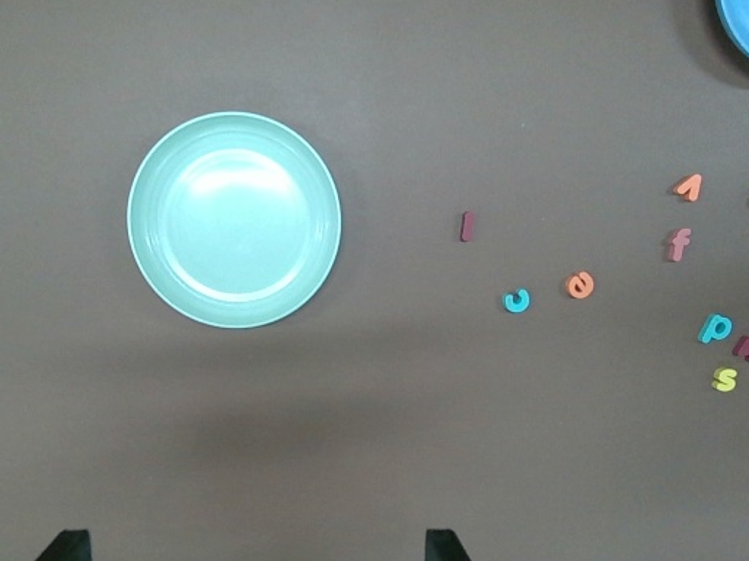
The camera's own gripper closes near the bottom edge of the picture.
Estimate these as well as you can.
On which side, left or right, of the fingers is the green plate at pixel (235,220)? left
What's the approach-axis offset to the green plate at pixel (235,220) from the fingertips? Write numbers in words. thirty-nine centimetres
Looking at the wrist camera feed, what's the up/down separation between the green plate at pixel (235,220) and the gripper's pointing line? Write numbers in words. up thirteen centimetres
